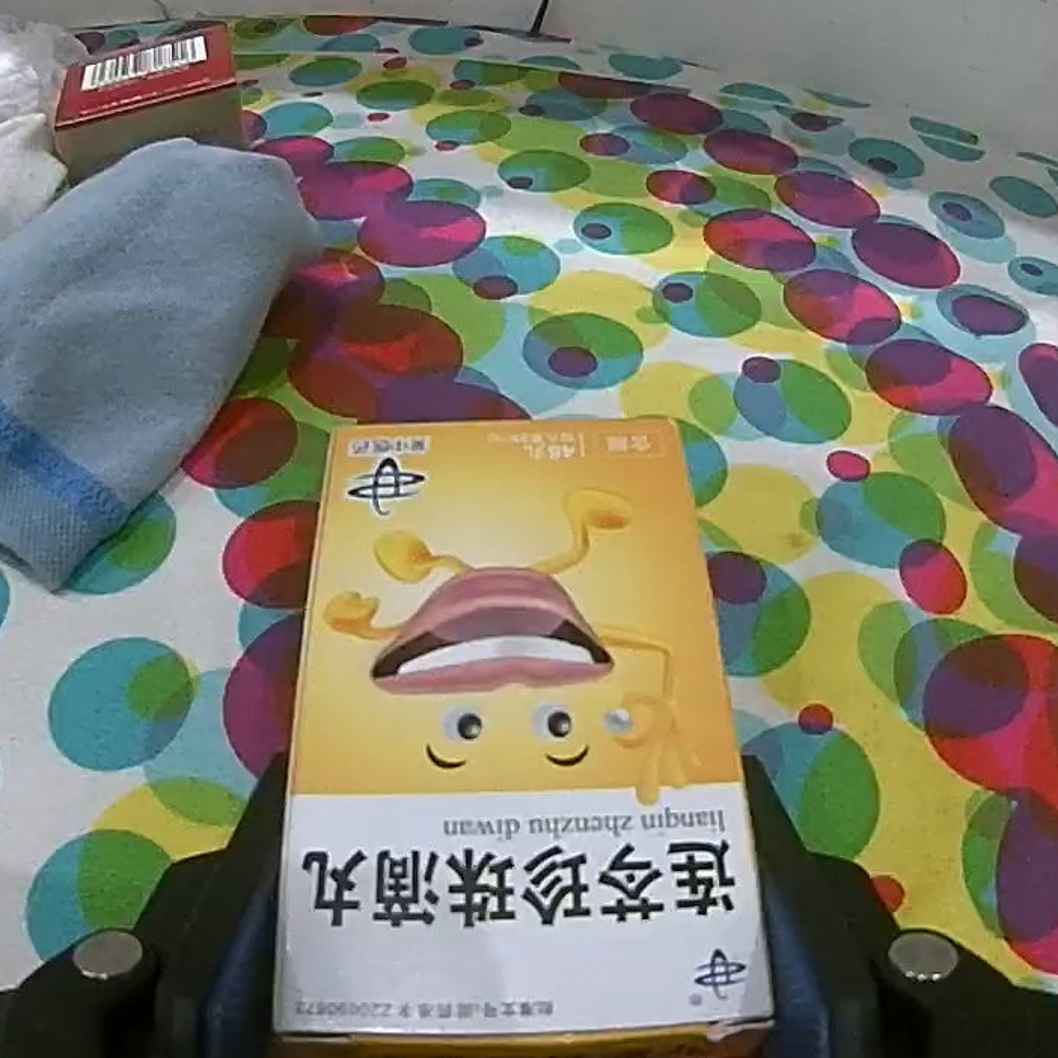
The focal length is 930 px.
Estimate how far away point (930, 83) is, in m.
0.269
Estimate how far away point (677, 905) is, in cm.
9.0
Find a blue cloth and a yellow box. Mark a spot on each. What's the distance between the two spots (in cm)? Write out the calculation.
Blue cloth: at (70, 369), depth ≈ 15.1 cm
Yellow box: at (522, 873), depth ≈ 9.3 cm
Gap across the image ≈ 10.3 cm
Depth gap = 15.1 - 9.3 = 5.8 cm
Distance = sqrt(gap across the image^2 + depth gap^2) = sqrt(10.3^2 + 5.8^2) = 11.8 cm
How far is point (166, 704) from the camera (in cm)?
13.8
